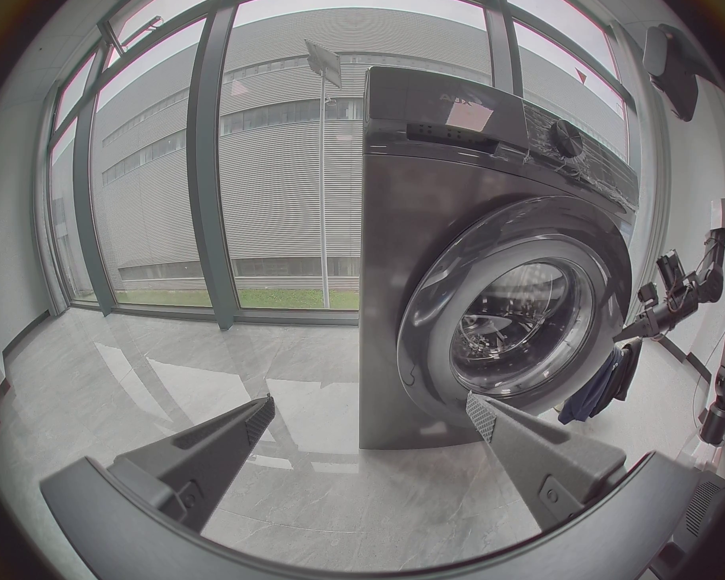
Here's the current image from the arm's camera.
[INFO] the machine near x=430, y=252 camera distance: 11 in
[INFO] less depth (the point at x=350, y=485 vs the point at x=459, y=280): the point at x=459, y=280
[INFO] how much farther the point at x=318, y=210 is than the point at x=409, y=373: 25 in
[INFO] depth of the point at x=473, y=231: 9 in
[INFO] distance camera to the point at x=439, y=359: 13 in
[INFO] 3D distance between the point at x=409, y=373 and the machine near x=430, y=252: 8 in
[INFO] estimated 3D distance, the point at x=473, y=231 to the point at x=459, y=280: 3 in
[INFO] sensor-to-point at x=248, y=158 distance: 33 in
